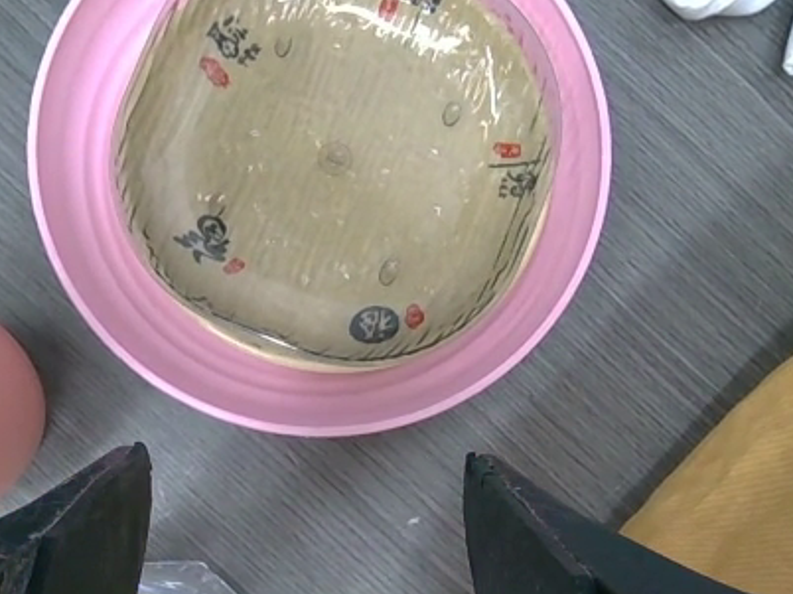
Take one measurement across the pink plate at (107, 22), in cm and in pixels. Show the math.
Physical size ≈ 19.6 cm
Opposite edges: (30, 170), (610, 170)
Apparent size = 610 − 30 = 580 px
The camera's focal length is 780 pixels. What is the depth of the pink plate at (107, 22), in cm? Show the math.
Depth = focal length × physical size / apparent size = 780 × 19.6 / 580 = 26.4 cm
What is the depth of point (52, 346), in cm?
28.3
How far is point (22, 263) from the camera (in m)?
0.28
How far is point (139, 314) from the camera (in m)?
0.26
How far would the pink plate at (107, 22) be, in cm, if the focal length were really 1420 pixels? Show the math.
Depth = focal length × physical size / apparent size = 1420 × 19.6 / 580 = 48.0 cm
